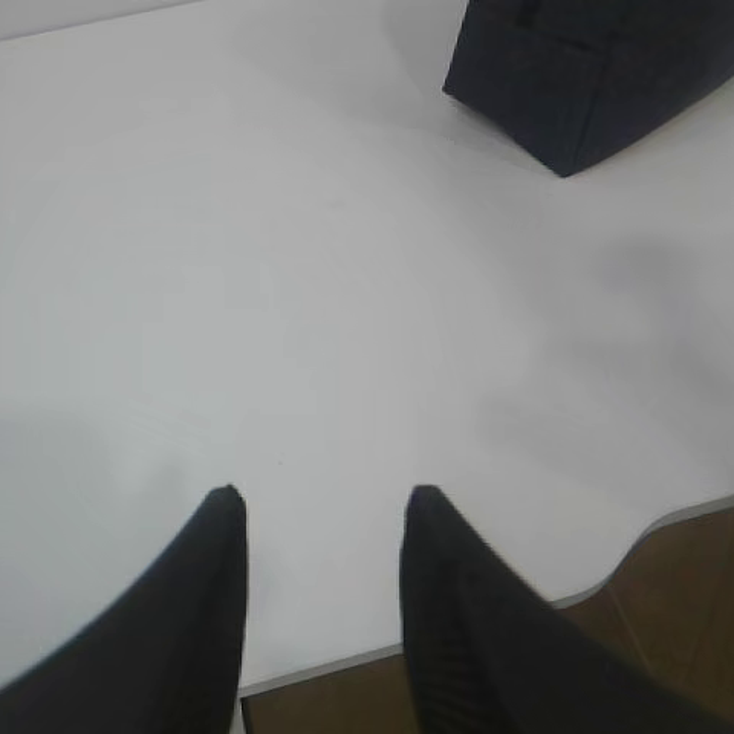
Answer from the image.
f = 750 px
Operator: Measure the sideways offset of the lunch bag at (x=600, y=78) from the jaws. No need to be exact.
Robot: 149 mm right.
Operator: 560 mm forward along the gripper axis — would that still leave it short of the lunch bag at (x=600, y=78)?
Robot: Nope.
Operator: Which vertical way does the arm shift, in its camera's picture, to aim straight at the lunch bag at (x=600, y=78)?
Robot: Up.
